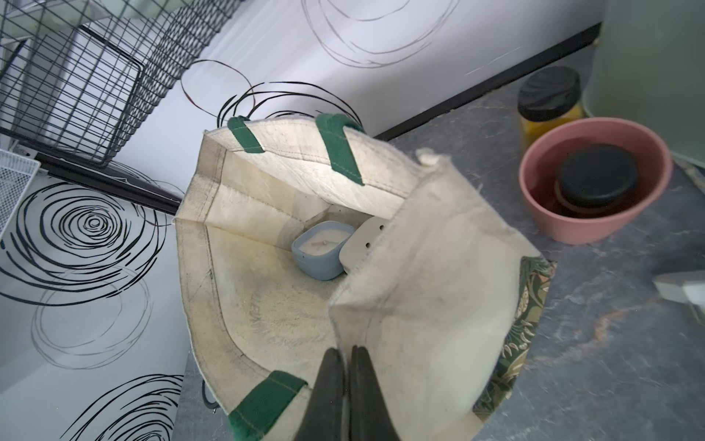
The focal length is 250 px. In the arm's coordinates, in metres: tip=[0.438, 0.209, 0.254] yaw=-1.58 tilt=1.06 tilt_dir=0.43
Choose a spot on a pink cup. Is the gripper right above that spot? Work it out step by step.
Pink cup: pixel (625, 133)
Going straight down, the gripper lands at: (480, 352)
Offset right in the picture ≈ 0.141 m
Offset up in the picture ≈ 0.133 m
Picture right, in the arm's axes = (cos(yaw), sin(yaw)) = (cos(-1.58), sin(-1.58)) = (-0.009, -1.000)
Picture up, in the arm's axes = (-sin(yaw), cos(yaw)) = (1.000, -0.009)
Move = offset right · picture right + offset up · picture up = 0.141 · (-0.009, -1.000) + 0.133 · (1.000, -0.009) = (0.132, -0.142) m
New position = tip + move = (0.438, 0.209) + (0.132, -0.142) = (0.570, 0.067) m
Distance to move = √(0.132² + (-0.142)²) = 0.194 m
Lined up (within 0.02 m)? 0.194 ≥ 0.02, so no
